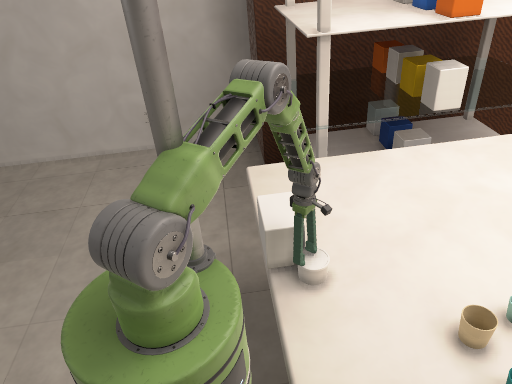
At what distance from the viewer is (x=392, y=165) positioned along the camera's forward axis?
1.99m

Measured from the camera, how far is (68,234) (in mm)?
3001

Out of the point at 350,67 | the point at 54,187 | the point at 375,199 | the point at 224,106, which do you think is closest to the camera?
the point at 224,106

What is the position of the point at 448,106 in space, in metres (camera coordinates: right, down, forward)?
(1.105, -0.491, 2.285)

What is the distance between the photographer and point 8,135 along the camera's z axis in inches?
152.49

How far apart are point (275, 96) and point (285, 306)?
74.3cm

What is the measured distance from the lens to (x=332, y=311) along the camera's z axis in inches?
49.69

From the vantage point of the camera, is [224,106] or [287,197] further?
[287,197]

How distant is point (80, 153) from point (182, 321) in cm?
382.1

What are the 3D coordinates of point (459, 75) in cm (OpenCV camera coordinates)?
(112.0, -64.1, 219.0)

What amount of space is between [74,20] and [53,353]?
8.869 ft

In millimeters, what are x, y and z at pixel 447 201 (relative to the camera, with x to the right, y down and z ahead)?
(820, 41, 1703)

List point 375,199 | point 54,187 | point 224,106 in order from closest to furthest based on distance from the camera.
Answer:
1. point 224,106
2. point 375,199
3. point 54,187

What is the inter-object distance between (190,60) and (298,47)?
1.10m

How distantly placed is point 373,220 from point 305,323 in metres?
0.59

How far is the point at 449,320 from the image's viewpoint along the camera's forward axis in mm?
1203

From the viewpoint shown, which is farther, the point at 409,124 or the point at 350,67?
the point at 350,67

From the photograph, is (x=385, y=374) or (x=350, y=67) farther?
(x=350, y=67)

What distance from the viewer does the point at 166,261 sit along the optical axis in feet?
2.04

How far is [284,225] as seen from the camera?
1.36 meters

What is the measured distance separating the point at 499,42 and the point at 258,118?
3.42m

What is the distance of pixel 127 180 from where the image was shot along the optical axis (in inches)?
142.49

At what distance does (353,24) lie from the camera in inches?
81.29
